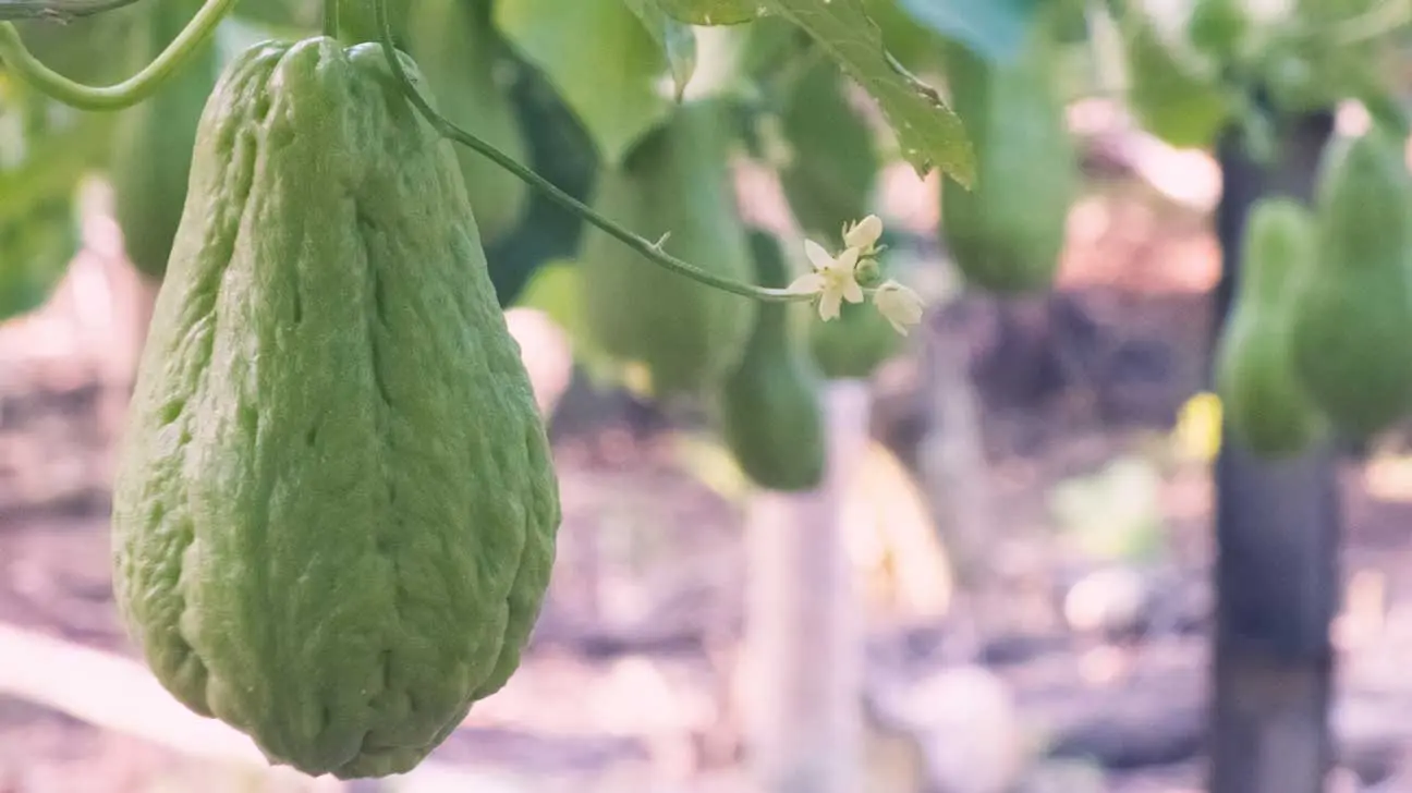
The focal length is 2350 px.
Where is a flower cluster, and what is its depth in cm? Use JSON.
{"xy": [856, 277], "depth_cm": 49.7}
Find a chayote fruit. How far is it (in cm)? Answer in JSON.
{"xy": [328, 432], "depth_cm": 46.6}
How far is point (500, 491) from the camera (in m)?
0.47
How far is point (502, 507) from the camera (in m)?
0.47
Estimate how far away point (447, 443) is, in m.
0.47
